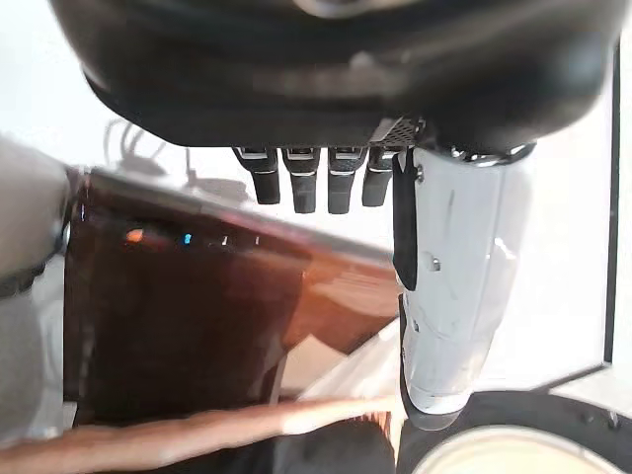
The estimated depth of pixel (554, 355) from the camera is 46 inches.
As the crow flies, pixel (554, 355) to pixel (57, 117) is 61 inches.
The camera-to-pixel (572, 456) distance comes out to 13 inches.
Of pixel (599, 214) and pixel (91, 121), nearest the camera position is pixel (91, 121).
